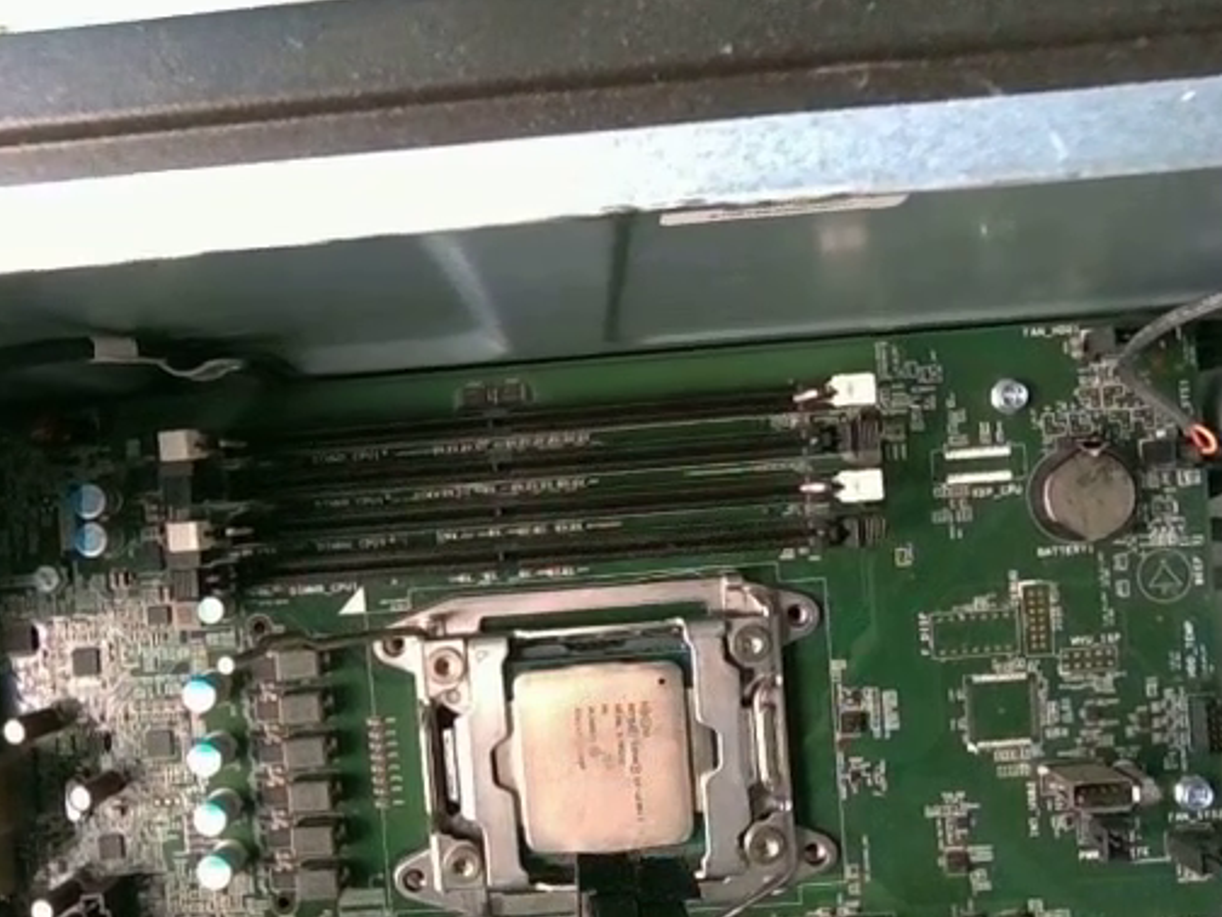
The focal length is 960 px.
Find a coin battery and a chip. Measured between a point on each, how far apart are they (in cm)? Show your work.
Coin battery: pixel (1087, 488), depth: about 21.3 cm
Chip: pixel (604, 748), depth: about 21.5 cm
Offset across the image: about 12.3 cm
Depth offset = 21.5 - 21.3 = 0.2 cm
Straight-line distance = sqrt(offset across the image^2 + depth offset^2) = sqrt(12.3^2 + 0.2^2) = 12.3 cm
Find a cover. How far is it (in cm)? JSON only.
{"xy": [733, 733], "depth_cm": 21.6}
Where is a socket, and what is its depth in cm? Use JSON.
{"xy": [423, 724], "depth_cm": 21.8}
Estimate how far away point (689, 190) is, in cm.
7.4
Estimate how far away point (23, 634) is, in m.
0.228
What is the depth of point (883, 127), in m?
0.074
